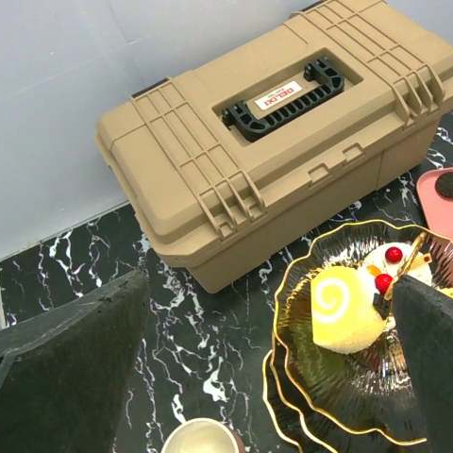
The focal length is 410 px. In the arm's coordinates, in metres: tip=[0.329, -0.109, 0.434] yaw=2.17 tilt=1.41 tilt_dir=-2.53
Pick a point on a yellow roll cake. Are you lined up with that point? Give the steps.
Yellow roll cake: pixel (344, 307)
Where the gripper would land, going straight down: (292, 371)
Gap right in the picture ≈ 0.038 m
Gap up in the picture ≈ 0.037 m
Picture right, in the arm's axes = (cos(yaw), sin(yaw)) = (cos(2.17), sin(2.17)) = (-0.564, 0.826)
Picture up, in the arm's axes = (-sin(yaw), cos(yaw)) = (-0.826, -0.564)
Move = gap right × picture right + gap up × picture up = 0.038 × (-0.564, 0.826) + 0.037 × (-0.826, -0.564) = (-0.052, 0.011) m
Target = tip + move = (0.329, -0.109) + (-0.052, 0.011) = (0.277, -0.098) m
Length of the move = √((-0.052)² + 0.011²) = 0.053 m
Lined up (within 0.02 m)? 0.053 ≥ 0.02, so no
